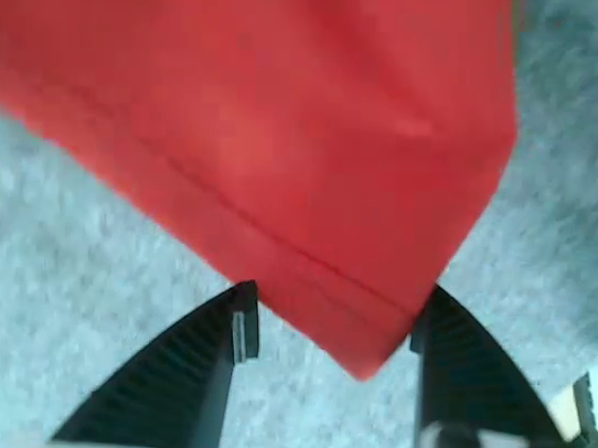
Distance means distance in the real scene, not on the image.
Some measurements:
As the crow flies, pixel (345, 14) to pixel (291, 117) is 3.0cm.
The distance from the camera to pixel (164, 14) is 12.4cm.
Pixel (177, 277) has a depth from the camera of 17.0cm.
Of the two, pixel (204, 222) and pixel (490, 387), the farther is pixel (204, 222).
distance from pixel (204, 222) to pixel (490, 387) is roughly 8.9cm
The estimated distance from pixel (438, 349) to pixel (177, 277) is 9.7cm.
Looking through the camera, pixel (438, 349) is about 10.4cm away.
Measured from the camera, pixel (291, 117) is 13.7cm away.
